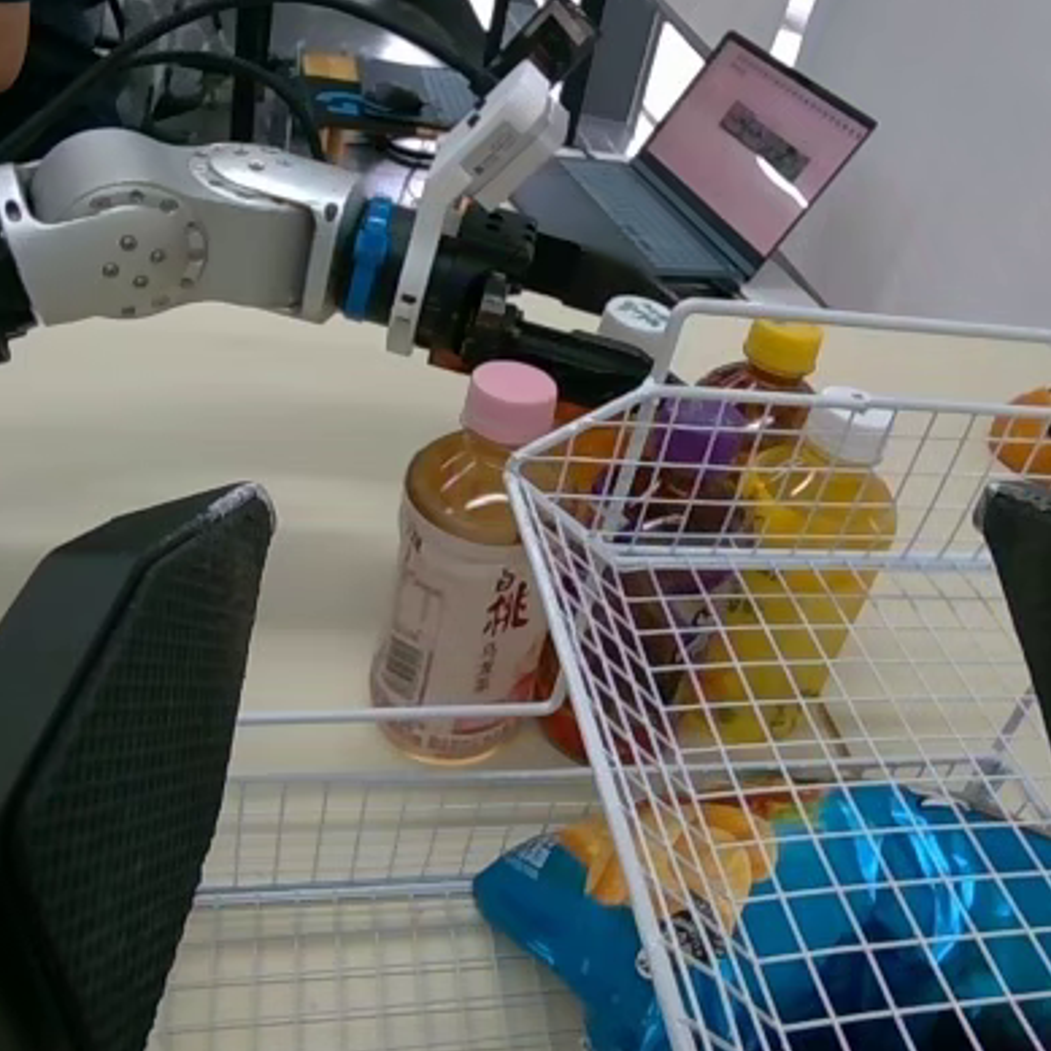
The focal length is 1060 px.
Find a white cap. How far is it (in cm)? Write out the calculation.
Location: (852, 433)
Opposite edges: (808, 413), (886, 435)
Size in pixels = sqrt((886 - 808)**2 + (435 - 413)**2) = 81 px
Physical size ~ 2.8 cm
Distance = focal length * physical size / size in pixels = 1060 * 2.8 / 81 = 36.6 cm
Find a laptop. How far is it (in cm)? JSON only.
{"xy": [755, 141], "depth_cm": 117.1}
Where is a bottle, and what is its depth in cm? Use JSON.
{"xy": [460, 644], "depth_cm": 36.7}
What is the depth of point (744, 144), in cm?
118.1
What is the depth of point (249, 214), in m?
0.363
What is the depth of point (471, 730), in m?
0.388
